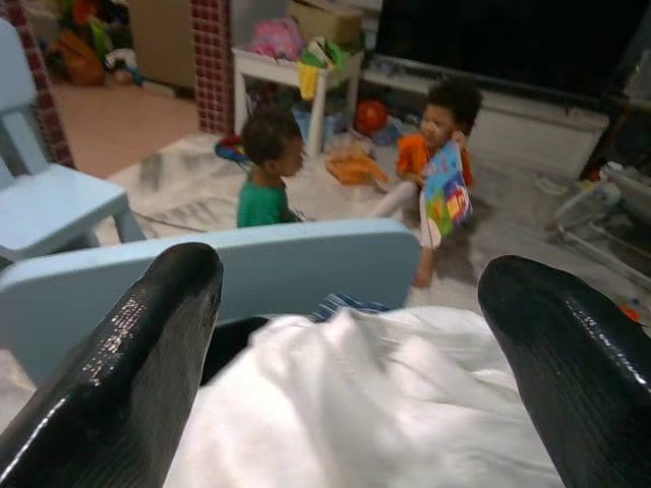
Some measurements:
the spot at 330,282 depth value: 36.8cm
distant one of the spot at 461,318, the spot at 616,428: The spot at 461,318
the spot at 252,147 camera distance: 102.9cm
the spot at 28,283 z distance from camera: 27.8cm
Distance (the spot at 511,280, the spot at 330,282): 28.1cm
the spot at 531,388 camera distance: 8.3cm
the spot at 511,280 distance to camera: 9.1cm
